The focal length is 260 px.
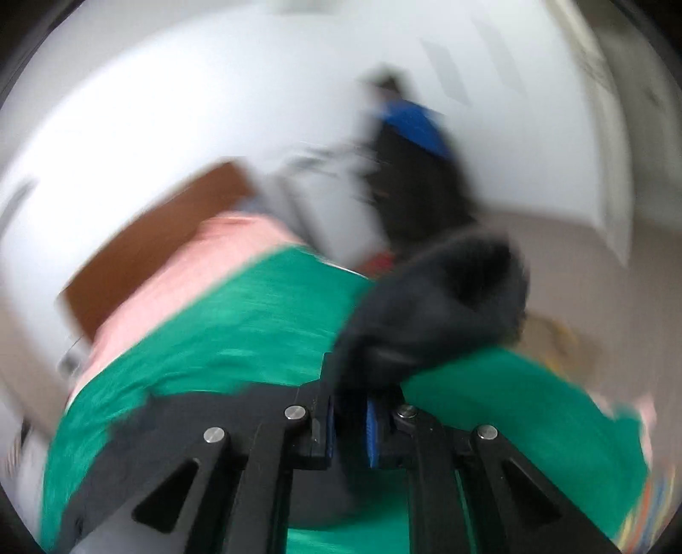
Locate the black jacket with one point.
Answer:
[426, 311]

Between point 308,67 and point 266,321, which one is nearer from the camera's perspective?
point 266,321

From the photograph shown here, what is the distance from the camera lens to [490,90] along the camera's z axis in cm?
116.2

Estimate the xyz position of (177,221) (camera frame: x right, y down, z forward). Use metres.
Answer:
(-1.217, -0.507, 1.572)

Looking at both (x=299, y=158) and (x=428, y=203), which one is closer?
(x=428, y=203)

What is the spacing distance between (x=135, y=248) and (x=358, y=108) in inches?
88.81

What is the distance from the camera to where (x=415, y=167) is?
4.646 ft

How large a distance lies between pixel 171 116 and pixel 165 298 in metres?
1.451

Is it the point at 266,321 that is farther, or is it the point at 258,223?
the point at 258,223

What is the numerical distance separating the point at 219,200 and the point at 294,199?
594 mm

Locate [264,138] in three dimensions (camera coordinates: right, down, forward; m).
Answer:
(-0.658, -1.226, 1.773)

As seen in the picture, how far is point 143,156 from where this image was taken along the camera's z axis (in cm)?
136.1

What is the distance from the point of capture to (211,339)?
0.600 meters

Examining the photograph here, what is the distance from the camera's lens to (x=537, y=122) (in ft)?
3.447

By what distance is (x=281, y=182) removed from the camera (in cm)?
194.2

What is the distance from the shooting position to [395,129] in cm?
131.8

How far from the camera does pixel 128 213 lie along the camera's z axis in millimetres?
1425

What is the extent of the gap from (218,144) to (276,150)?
481 millimetres
